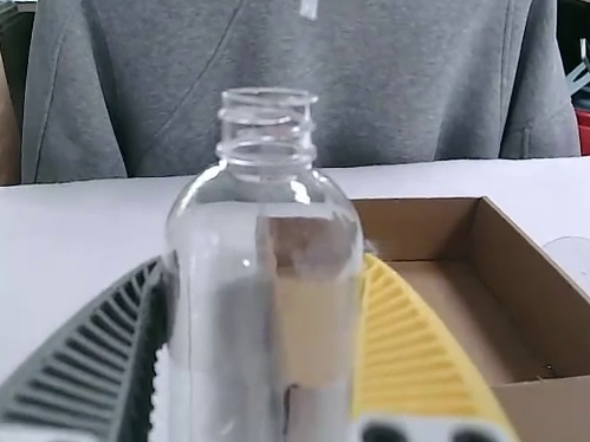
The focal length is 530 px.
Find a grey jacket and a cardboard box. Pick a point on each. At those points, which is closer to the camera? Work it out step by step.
Grey jacket: pixel (272, 65), depth ≈ 49.3 cm
Cardboard box: pixel (503, 258), depth ≈ 33.4 cm
Compare the depths: 33.4 < 49.3
Closer to the camera: cardboard box
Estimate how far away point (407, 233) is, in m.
0.370
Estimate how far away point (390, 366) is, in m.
0.090
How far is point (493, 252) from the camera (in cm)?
34.4
